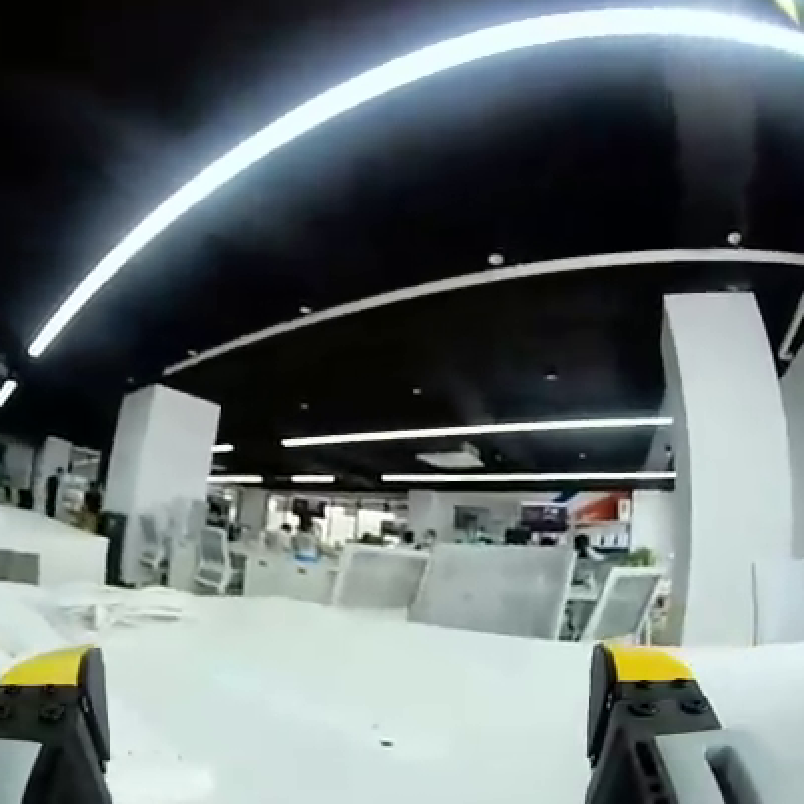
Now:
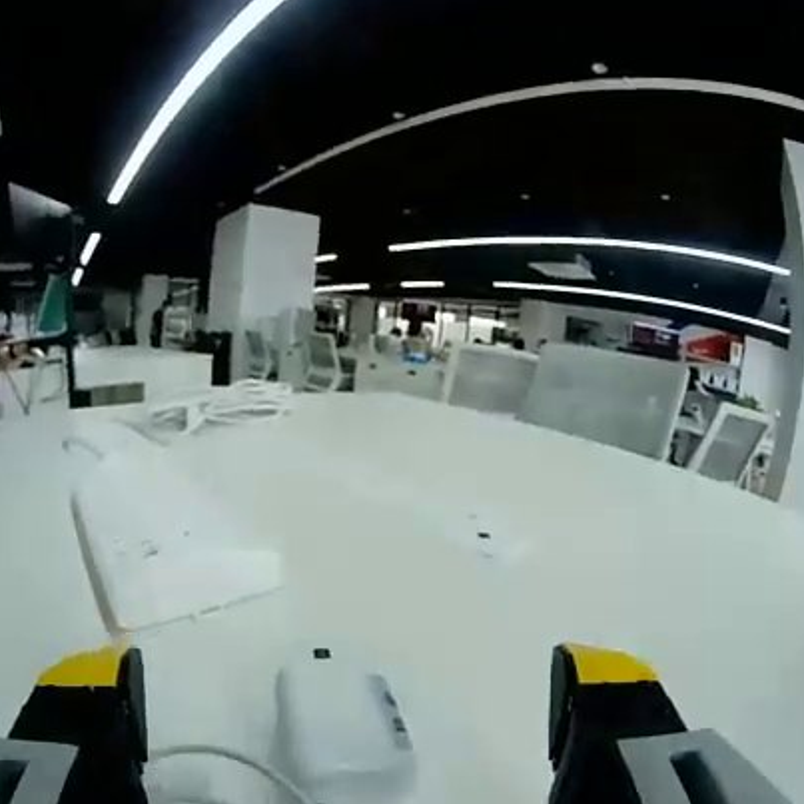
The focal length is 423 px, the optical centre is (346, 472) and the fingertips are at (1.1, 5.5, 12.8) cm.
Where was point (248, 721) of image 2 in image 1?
out of view
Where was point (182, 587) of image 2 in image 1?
[128, 798]
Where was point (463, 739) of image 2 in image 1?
out of view
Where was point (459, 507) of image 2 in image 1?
[364, 717]
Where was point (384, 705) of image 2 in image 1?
out of view
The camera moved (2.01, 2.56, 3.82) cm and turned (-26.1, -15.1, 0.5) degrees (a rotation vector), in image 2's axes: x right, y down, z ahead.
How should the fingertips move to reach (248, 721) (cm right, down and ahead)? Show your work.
In image 1: out of view, so can't triangulate
Estimated depth: about 14.5 cm
Right of the camera: about -3.9 cm
Down from the camera: about 10.0 cm
Offset = (right, down, depth) - fingertips = (-3.9, 10.0, 14.5) - (1.1, 5.5, 12.8) = (-5.0, 4.5, 1.7) cm
Would the fingertips close on that exact spot? no
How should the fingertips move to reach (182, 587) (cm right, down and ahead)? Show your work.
In image 1: (128, 798)
Lens distortion: too large to triangulate
Estimated depth: about 18.8 cm
Right of the camera: about -7.9 cm
Down from the camera: about 5.6 cm
Offset = (right, down, depth) - fingertips = (-7.9, 5.6, 18.8) - (1.1, 5.5, 12.8) = (-9.0, 0.1, 6.0) cm
Would the fingertips close on that exact spot? no
